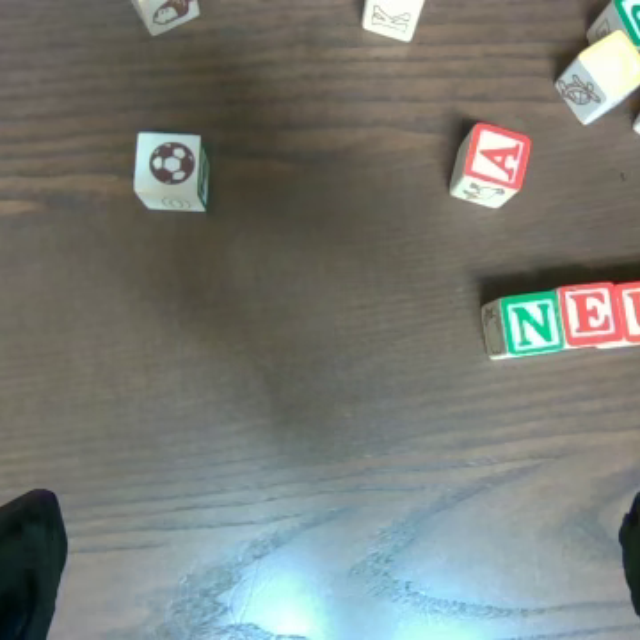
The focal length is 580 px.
### left or right of the jaws: the soccer-ball cube @ x=171, y=169
left

### How much farther forward along the gripper's axis is the soccer-ball cube @ x=171, y=169 than the fingertips? Answer in centimeters. Digits only.
20.9

### In the gripper frame, how far must I translate up or down so I'm aligned with the soccer-ball cube @ x=171, y=169? Answer in centimeters. Digits only. Count up as positive.
1.6

